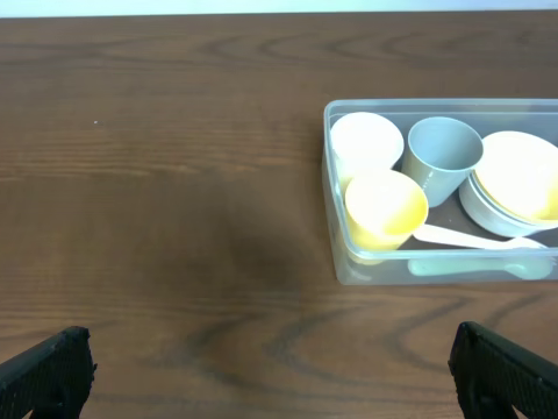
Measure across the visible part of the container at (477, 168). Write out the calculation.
Physical span ≈ 19.7 cm
Edges: (477, 99), (477, 281)
Span in pixels = 281 - 99 = 182 px
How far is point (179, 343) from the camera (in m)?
0.362
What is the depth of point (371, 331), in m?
0.373
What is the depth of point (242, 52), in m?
0.596
